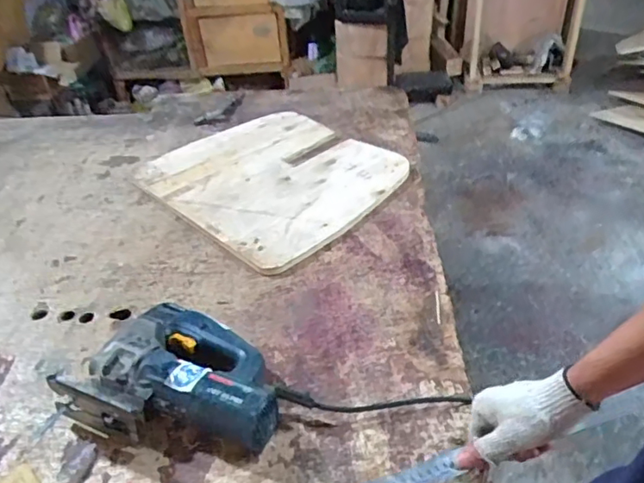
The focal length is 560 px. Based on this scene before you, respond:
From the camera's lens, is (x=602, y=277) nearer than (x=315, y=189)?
No

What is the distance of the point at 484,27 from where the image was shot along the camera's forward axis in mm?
2388

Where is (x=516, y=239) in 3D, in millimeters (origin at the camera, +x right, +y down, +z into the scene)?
(677, -8, 1954)

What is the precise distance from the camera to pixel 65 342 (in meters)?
0.793

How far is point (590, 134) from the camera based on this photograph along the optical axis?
7.416 ft

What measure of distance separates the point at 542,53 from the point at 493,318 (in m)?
1.428

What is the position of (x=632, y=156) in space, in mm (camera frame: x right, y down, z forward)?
(1186, -324, 2145)

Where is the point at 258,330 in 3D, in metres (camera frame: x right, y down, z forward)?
(-0.089, 0.125, 0.790)

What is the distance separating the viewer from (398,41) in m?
2.313

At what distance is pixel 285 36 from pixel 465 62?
804mm

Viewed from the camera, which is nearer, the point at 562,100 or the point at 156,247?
the point at 156,247

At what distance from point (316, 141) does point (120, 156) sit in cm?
43.2

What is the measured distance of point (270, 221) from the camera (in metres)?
0.958

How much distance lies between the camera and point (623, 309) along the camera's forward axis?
1656 mm

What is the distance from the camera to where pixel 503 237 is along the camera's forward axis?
195.6cm

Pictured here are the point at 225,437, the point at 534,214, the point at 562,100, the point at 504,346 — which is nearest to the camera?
the point at 225,437

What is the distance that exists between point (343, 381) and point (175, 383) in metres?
0.207

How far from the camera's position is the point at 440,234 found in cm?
198.7

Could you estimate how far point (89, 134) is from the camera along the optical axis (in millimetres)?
1303

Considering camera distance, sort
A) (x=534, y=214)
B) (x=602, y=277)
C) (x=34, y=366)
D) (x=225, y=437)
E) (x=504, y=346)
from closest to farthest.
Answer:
(x=225, y=437), (x=34, y=366), (x=504, y=346), (x=602, y=277), (x=534, y=214)

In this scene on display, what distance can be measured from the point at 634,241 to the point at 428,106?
101.4cm

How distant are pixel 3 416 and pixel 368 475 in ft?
1.498

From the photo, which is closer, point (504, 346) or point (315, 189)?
point (315, 189)
